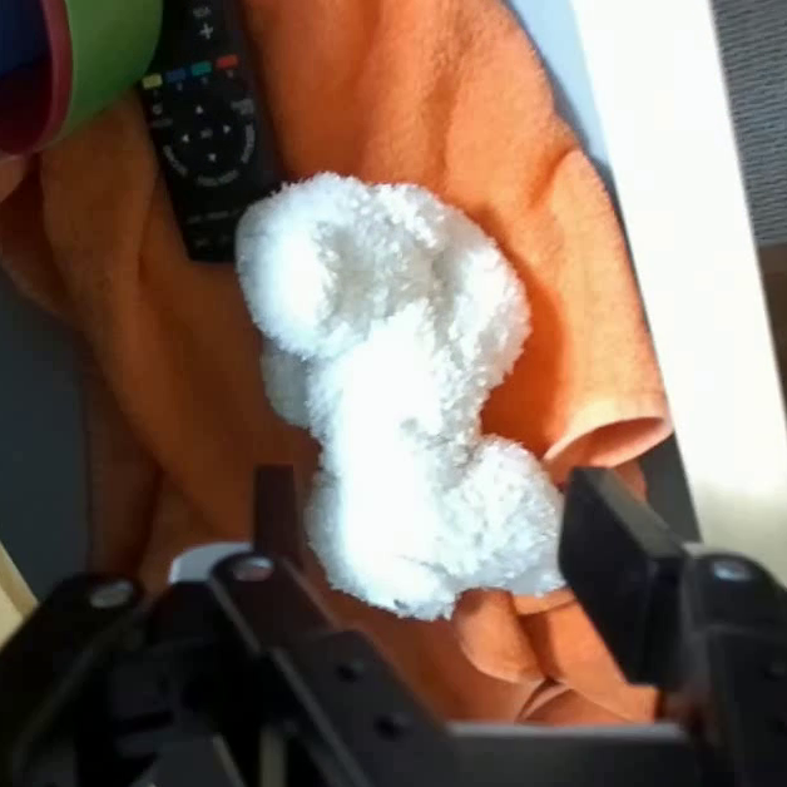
Query: Suppose the white fluffy toy is centered in the frame; which way should the camera turn to center the green cup instead, left or right?
Result: left
Query: Reading this image like a line of Arabic text, which would you reach first, the green cup or the white fluffy toy?
Result: the white fluffy toy
Query: In standard image coordinates, where y grows downward, which of the black remote or the white fluffy toy has the smaller y value?
Result: the black remote
Query: To hold on to the black remote for as long as possible while panning, which way should the camera go, right or left?
Result: left
Query: With pixel rows counted downward from the top edge, which has the larger row number, the black remote or the white fluffy toy?
Result: the white fluffy toy
